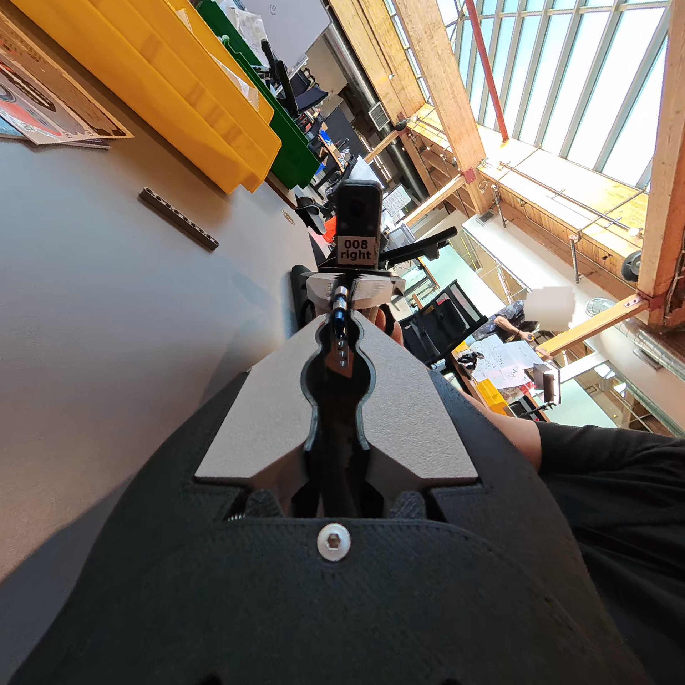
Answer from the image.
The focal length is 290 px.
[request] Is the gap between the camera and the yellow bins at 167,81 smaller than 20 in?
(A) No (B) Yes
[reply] (B)
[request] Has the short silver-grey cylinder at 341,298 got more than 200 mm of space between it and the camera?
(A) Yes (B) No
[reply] (B)
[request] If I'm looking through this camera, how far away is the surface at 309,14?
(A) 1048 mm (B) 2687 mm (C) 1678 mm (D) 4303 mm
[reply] (B)
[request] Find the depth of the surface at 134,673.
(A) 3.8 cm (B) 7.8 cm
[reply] (A)
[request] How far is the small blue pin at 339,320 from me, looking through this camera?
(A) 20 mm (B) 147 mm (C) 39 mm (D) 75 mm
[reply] (B)
